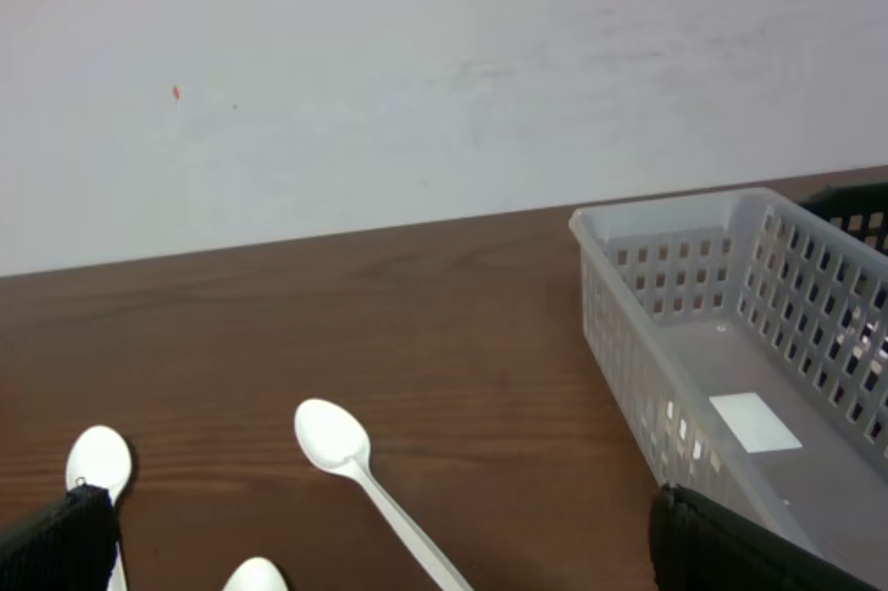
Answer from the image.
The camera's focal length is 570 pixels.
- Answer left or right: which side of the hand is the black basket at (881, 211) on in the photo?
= right
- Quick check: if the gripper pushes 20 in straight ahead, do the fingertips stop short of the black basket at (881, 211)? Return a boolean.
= False
